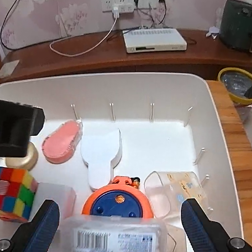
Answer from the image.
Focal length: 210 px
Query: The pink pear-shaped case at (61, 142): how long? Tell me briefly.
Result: Estimated 6.9 cm.
